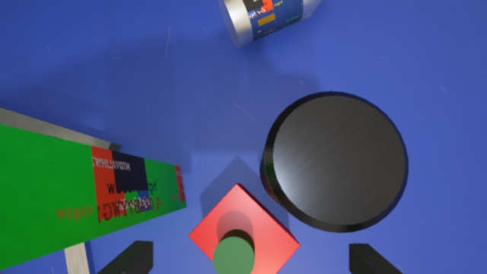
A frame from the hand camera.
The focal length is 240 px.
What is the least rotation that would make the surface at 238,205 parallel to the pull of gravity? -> roughly 90°
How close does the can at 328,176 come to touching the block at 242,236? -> roughly 10 millimetres
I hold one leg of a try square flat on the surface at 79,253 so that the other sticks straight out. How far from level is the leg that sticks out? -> roughly 90°
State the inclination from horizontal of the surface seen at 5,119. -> roughly 0°
